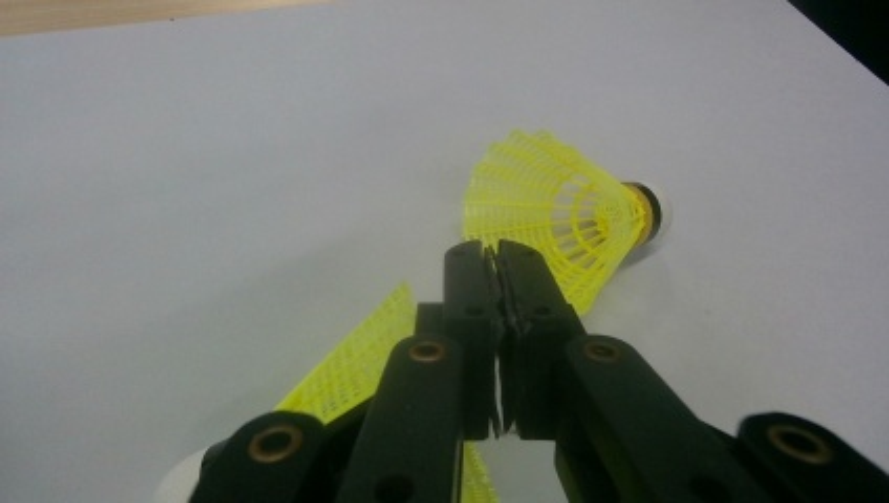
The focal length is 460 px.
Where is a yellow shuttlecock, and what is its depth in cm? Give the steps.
Pixel: (548, 202)
Opposite edges: (481, 163), (623, 256)
Span in the image = √((623 - 481)² + (256 - 163)²) = 170 px
Actual span ≈ 6.1 cm
Depth = focal length × actual span / span in the image = 460 × 6.1 / 170 = 16.5 cm
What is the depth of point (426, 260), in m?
0.173
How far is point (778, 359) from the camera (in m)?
0.180
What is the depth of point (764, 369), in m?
0.176
